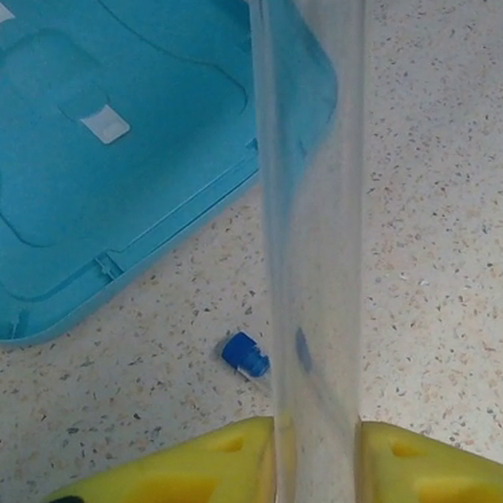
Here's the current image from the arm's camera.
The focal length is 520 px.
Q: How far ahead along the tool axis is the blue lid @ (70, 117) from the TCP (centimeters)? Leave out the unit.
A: 24.9
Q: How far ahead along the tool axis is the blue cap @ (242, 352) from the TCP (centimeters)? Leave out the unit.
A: 12.7
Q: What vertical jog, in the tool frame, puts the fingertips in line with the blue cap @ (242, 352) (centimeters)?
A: 7.6 down
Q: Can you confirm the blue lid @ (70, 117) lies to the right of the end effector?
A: No
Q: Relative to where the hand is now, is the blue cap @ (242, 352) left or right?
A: left
